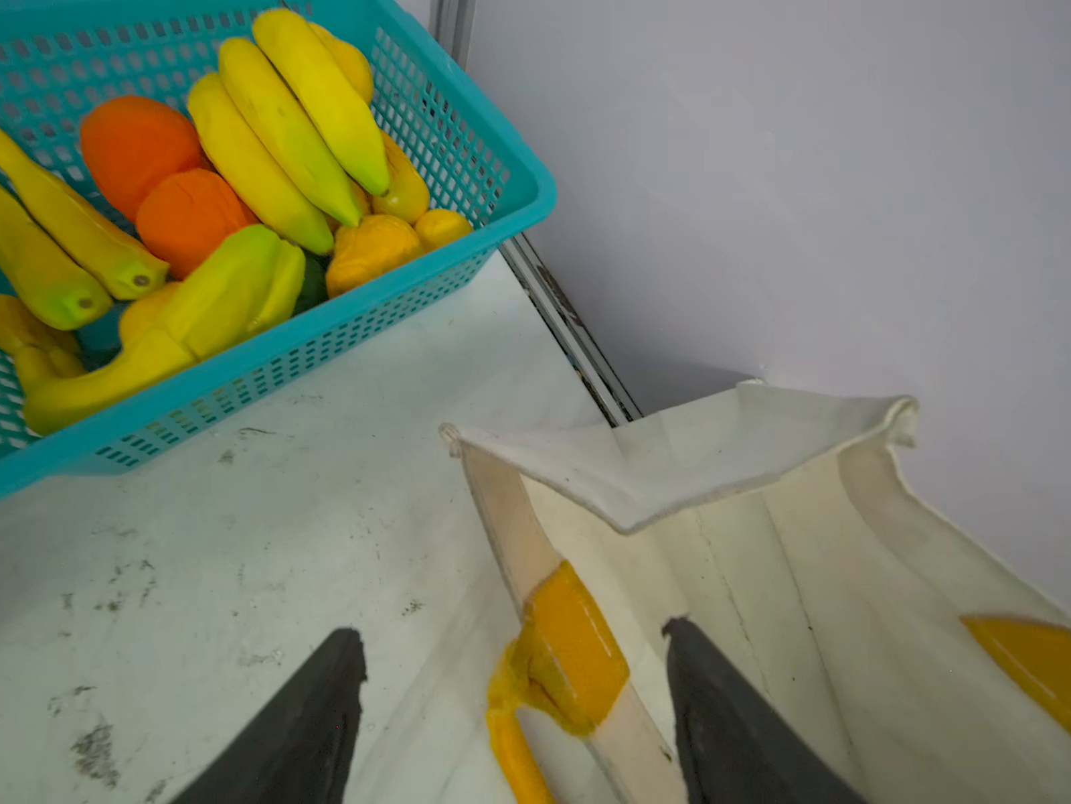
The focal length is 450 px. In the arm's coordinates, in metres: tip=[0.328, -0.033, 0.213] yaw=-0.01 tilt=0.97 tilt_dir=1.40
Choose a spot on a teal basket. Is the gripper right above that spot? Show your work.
Teal basket: pixel (38, 59)
Spot straight below the gripper: (425, 643)
Offset right in the picture: about -0.259 m
Offset up in the picture: about 0.288 m
Picture right, in the arm's axes = (cos(yaw), sin(yaw)) = (cos(-0.01), sin(-0.01)) = (1.000, -0.010)
Picture up, in the arm's axes = (-sin(yaw), cos(yaw)) = (0.010, 1.000)
Move = offset right * picture right + offset up * picture up = -0.259 * (1.000, -0.010) + 0.288 * (0.010, 1.000) = (-0.256, 0.291) m
New position = tip + move = (0.328, -0.033) + (-0.256, 0.291) = (0.072, 0.258) m
Distance to move = sqrt((-0.256)^2 + 0.291^2) = 0.388 m
Lined up (within 0.02 m)? 0.388 >= 0.02, so no
